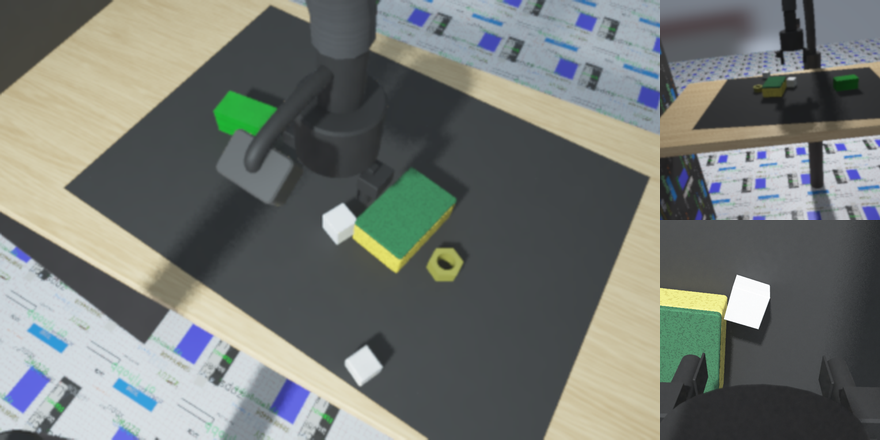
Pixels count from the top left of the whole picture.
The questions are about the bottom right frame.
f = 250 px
1. Not the pixel distance, the real one: how far is the sponge at <679, 333> from the block at <747, 302>? Tell me briefly.
Roughly 5.6 centimetres.
2. What's the camera depth reading for the spot at pixel <780, 354>? Answer in a sentence.
The depth is 24.0 centimetres.
3. Please tell me the depth of the sponge at <679, 333> as seen from the camera. Tell me briefly.
Maybe 18.1 centimetres.
4. What distance is the block at <747, 302> from the camera at? Answer in a sentence.
I'd say 18.1 centimetres.
5. Between the spot at pixel <792, 347> and the spot at pixel <739, 254>, how far is it? Tell me briefly.
roughly 9.9 centimetres
6. So how far away from us is the spot at pixel <778, 259> in this picture? Tell me briefly.
19.3 centimetres or so.
